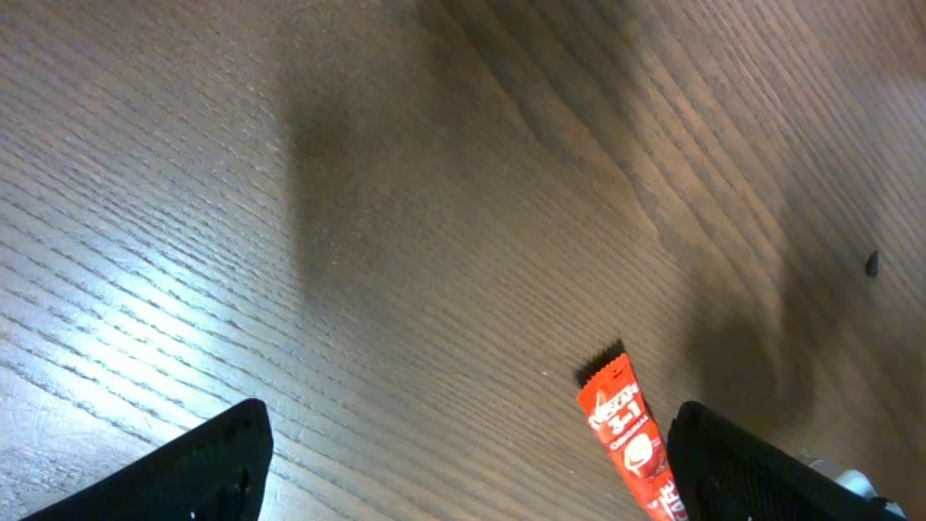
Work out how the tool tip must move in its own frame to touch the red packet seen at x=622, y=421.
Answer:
Right: 81 millimeters, down: 108 millimeters, forward: 109 millimeters.
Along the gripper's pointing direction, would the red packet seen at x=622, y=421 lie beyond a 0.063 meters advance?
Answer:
Yes.
